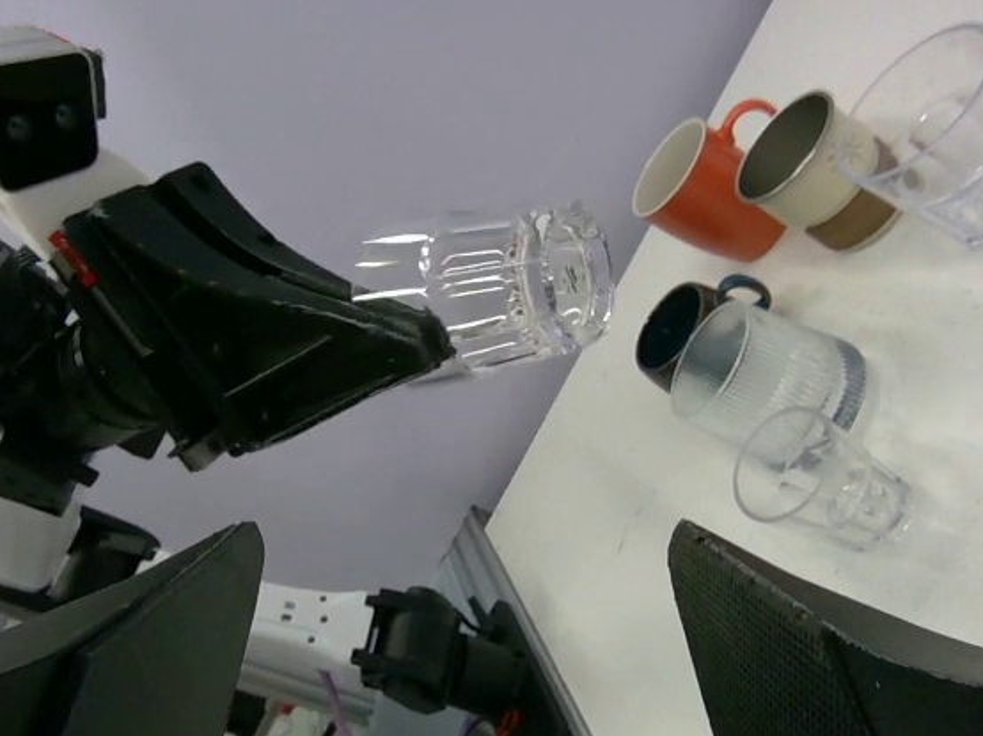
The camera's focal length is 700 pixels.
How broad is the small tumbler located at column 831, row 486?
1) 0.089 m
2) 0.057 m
2
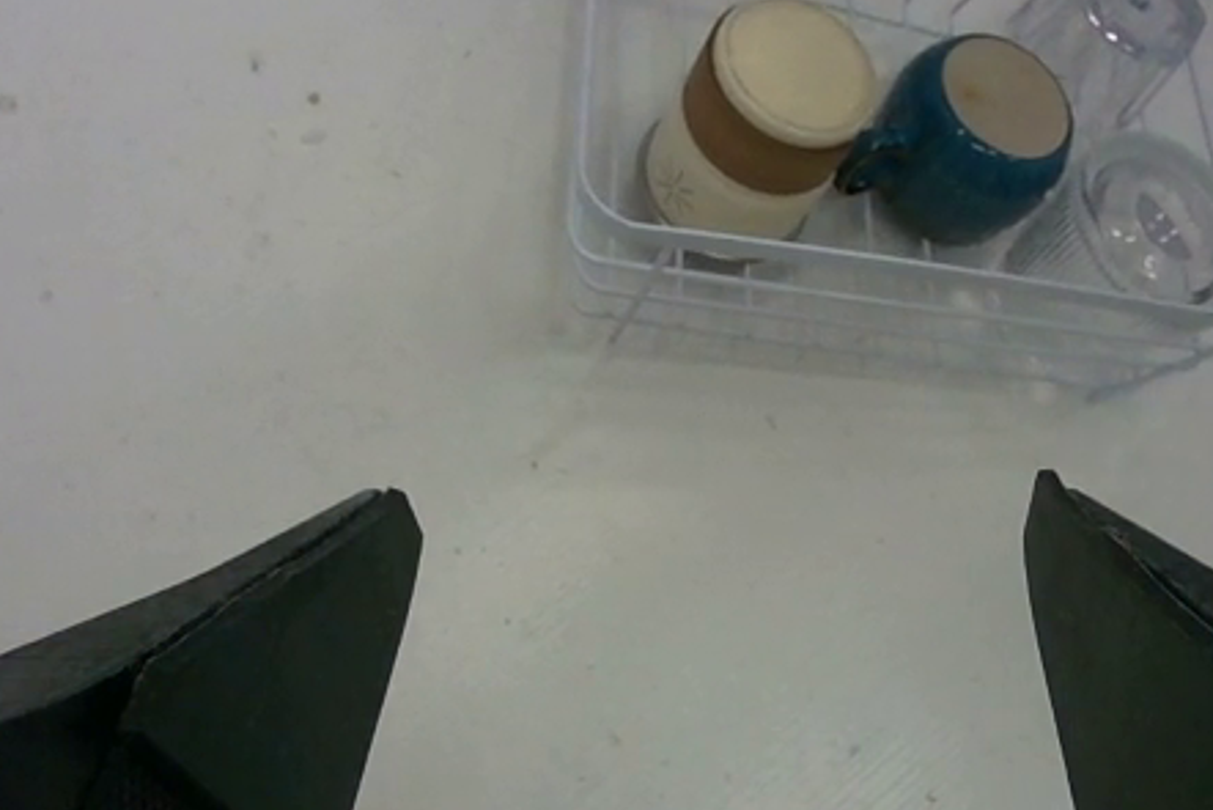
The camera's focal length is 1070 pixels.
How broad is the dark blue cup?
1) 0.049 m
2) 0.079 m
2
